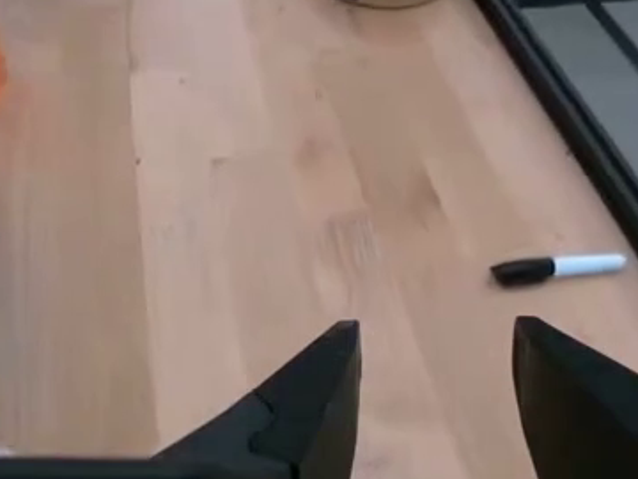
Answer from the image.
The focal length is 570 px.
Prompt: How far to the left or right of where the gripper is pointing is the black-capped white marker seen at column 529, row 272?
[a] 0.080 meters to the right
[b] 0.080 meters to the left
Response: [a]

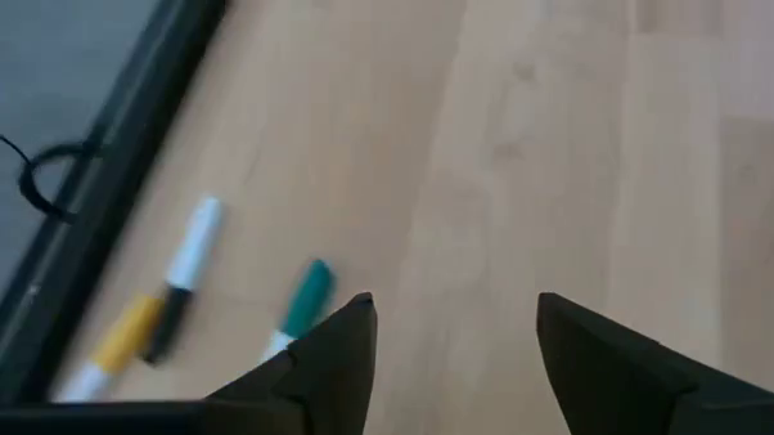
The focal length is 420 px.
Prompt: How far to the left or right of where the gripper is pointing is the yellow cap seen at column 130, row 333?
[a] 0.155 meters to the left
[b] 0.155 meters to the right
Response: [a]

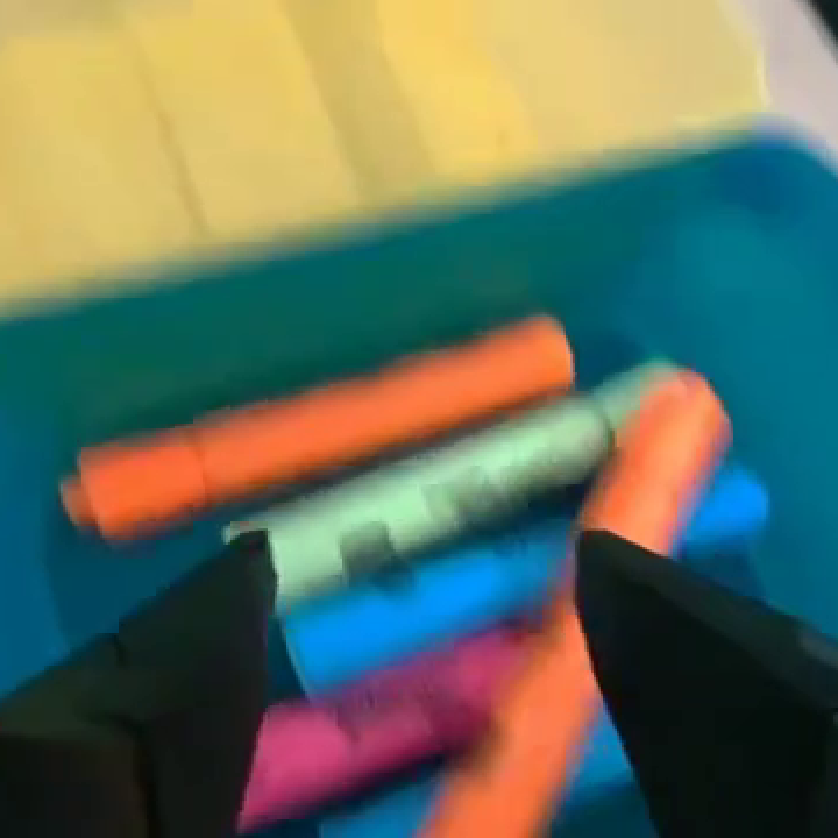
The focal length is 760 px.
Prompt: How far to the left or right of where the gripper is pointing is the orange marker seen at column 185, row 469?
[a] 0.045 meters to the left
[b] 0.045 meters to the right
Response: [a]

